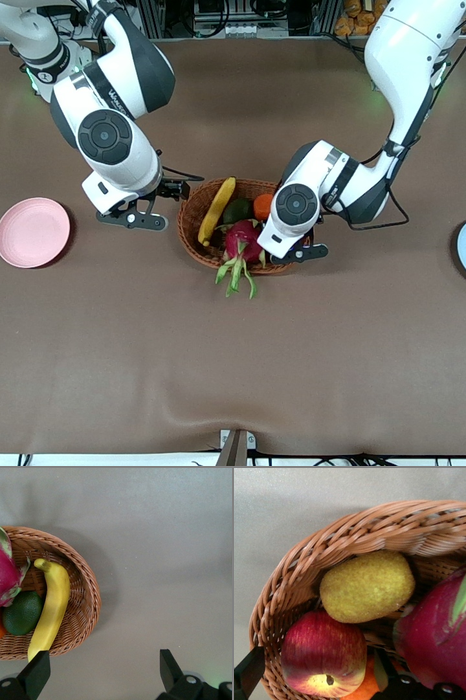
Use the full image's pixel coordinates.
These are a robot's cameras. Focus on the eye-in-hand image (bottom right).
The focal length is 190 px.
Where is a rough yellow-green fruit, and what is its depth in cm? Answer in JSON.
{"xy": [366, 585], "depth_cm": 11.8}
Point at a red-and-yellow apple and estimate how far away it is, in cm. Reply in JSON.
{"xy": [323, 652], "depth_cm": 13.5}
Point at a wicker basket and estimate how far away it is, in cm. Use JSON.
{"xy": [301, 565], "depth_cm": 11.8}
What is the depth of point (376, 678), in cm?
14.2
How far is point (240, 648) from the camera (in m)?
0.248
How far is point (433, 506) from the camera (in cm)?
10.1
